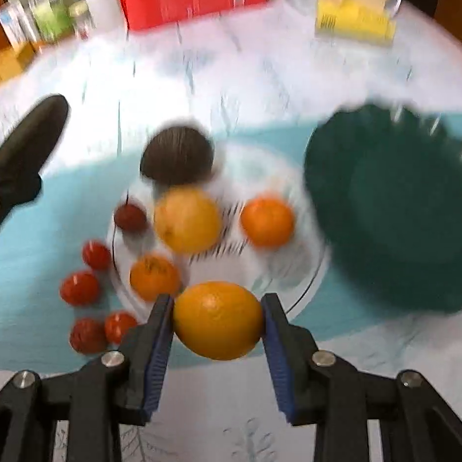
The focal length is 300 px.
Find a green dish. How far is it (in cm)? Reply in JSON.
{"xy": [411, 211], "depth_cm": 24.4}
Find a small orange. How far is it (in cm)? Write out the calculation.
Location: (266, 218)
Edges: (240, 222), (295, 222)
Size in pixels = 295 - 240 = 55 px
Real size ~ 4.2 cm
Distance from the camera = focal length * real size / size in pixels = 300 * 4.2 / 55 = 22.9 cm
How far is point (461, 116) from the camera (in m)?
0.30
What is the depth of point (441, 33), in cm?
43.2
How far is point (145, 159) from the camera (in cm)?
25.9
